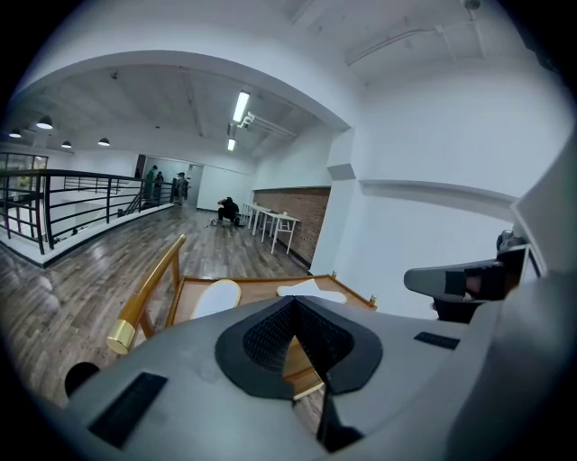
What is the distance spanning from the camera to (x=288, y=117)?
270.8cm

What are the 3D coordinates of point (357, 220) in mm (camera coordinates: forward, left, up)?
(1610, -820, 127)

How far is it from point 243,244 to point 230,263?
36.33 inches

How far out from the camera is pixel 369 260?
1.422 meters

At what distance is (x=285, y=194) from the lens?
3.457m

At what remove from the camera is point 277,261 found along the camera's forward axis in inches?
92.10

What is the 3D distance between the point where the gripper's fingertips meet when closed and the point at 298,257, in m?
2.564

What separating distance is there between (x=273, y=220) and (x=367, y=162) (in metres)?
2.743

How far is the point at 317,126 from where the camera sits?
7.732 ft

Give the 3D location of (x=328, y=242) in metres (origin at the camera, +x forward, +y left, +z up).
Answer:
(1.764, -0.487, -0.163)

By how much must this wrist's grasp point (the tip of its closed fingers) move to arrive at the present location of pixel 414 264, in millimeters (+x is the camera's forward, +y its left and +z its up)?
(888, -1125, -262)

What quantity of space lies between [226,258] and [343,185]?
1.971m

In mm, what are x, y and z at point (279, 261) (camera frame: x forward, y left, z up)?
(2366, 206, -552)

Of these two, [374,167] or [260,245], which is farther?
[260,245]

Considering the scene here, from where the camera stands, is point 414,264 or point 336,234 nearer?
point 414,264

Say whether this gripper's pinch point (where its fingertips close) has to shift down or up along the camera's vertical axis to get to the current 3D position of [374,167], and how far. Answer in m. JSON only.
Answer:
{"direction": "up", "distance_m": 0.741}

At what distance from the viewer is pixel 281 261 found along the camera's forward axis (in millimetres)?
2381

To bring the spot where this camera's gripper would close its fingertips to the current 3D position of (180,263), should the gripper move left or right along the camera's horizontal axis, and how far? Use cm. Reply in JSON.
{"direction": "left", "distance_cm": 143.9}

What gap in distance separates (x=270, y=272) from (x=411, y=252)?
172.1 centimetres

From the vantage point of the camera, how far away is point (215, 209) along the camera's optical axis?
529.3 cm

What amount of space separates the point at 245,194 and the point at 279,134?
320.1cm

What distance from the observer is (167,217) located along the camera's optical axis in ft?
10.259

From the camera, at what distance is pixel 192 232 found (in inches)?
103.54

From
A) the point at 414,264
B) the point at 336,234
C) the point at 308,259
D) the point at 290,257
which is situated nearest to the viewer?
the point at 414,264

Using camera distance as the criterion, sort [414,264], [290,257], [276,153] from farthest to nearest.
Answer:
[276,153] → [290,257] → [414,264]

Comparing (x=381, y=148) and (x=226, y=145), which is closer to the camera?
(x=381, y=148)

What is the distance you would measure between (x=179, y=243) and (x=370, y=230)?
1.669m
